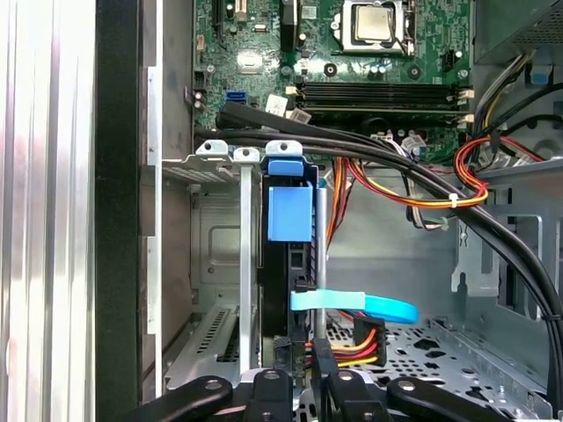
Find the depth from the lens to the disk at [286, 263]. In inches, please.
6.8

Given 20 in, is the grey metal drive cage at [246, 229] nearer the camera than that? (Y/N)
Y.

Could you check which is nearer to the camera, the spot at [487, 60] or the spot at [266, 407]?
spot at [266, 407]

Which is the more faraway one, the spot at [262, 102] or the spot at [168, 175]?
spot at [262, 102]

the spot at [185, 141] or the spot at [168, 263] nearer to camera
spot at [168, 263]

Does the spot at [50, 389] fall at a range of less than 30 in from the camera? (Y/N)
Y.

